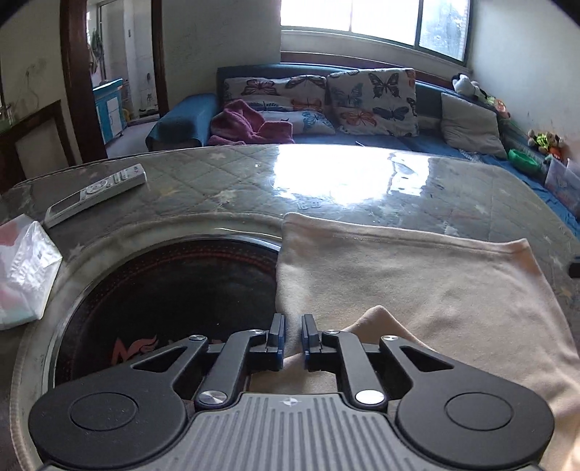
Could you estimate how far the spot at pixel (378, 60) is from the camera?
76.3 in
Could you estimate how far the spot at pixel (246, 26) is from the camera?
49.2 in
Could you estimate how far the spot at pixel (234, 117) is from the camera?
46.2 in
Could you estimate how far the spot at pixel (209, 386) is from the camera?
2.5 in
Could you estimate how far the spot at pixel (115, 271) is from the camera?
8.1 in
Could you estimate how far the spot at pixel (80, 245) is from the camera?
8.9 in
